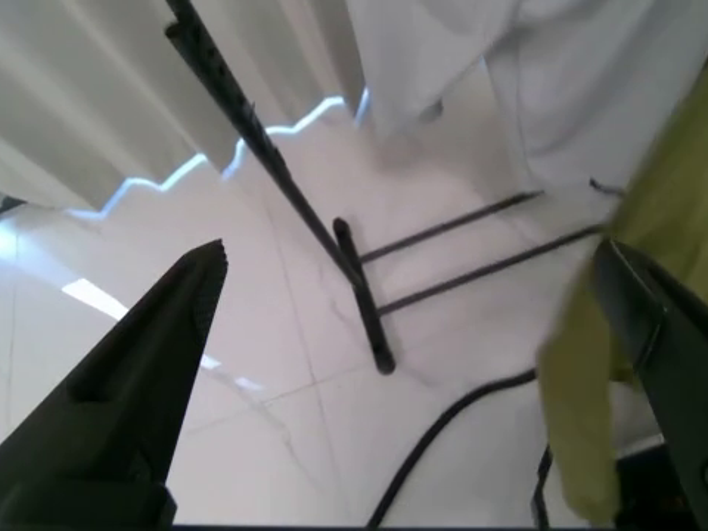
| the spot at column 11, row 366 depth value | 127.9 centimeters |
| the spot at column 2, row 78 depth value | 109.9 centimeters |
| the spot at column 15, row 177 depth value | 131.9 centimeters |
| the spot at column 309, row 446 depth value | 101.4 centimeters |
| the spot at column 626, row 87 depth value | 57.8 centimeters |
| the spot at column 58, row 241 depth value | 143.4 centimeters |
